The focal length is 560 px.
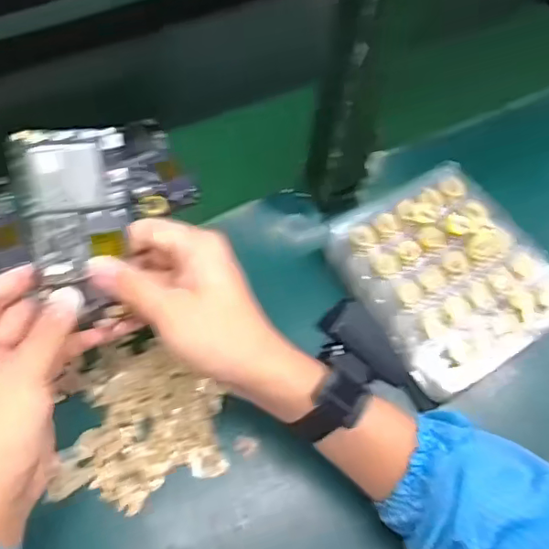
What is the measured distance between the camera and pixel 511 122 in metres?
1.166

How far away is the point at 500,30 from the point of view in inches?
44.56

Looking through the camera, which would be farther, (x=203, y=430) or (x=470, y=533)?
(x=203, y=430)

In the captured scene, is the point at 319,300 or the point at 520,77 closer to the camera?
the point at 319,300

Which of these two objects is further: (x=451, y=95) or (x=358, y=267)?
(x=451, y=95)

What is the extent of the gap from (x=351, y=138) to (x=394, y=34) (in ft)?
3.353

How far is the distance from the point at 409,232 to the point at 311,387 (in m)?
0.203

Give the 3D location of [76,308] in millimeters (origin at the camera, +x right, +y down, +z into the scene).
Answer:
(-134, 23, 373)

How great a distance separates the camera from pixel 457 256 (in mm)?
480

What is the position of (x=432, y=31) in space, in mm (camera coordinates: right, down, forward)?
(353, -542, 1285)

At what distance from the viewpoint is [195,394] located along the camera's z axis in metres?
0.463

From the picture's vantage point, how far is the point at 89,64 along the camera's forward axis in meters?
0.870

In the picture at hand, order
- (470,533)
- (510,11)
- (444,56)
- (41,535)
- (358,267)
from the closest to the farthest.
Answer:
(470,533) < (41,535) < (358,267) < (510,11) < (444,56)

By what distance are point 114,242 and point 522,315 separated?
0.324 meters

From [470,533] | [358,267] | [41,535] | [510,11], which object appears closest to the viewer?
[470,533]

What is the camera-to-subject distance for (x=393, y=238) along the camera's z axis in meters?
0.490

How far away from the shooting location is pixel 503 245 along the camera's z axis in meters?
0.483

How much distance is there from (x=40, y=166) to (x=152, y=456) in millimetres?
225

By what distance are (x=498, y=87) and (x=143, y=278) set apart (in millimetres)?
1066

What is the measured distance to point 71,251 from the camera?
1.218ft

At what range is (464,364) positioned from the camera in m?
0.440

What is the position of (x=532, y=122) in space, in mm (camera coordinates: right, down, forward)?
(503, -296, 1117)

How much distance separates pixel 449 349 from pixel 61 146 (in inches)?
12.63
